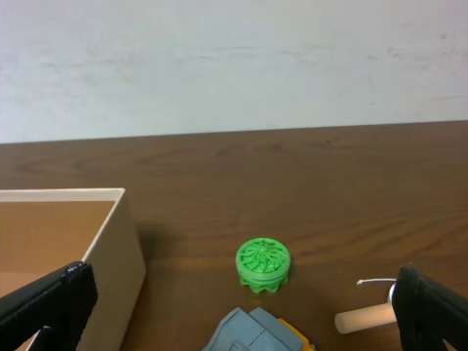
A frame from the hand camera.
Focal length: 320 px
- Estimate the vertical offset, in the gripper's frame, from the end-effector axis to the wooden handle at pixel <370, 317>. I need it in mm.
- Down by 138mm.
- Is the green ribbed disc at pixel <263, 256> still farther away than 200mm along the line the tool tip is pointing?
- No.
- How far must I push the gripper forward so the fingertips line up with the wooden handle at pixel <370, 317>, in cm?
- 11.1cm.
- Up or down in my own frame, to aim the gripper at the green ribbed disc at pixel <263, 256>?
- Down.
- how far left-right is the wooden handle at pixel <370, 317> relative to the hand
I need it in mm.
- Right by 104mm.
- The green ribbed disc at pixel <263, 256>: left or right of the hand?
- Right.
